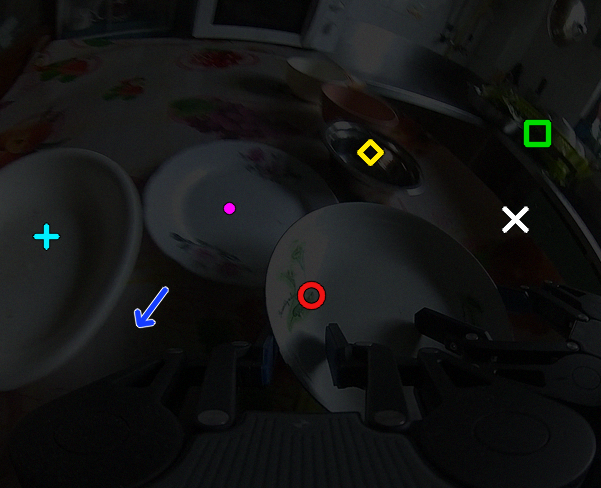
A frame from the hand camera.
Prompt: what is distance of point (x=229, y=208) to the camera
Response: Its depth is about 26.2 cm.

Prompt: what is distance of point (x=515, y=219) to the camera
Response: It's about 33.3 cm away.

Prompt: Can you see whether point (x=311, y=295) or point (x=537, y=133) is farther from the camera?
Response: Point (x=537, y=133) is farther.

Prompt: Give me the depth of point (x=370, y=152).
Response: Depth: 36.3 cm.

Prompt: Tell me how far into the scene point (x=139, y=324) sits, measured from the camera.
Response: That's 18.1 cm.

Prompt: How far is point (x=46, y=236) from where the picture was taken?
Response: Maybe 19.3 cm.

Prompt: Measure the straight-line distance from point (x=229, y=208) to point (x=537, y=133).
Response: About 140.8 cm, straight-line.

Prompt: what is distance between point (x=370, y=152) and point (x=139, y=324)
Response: ~32.0 cm

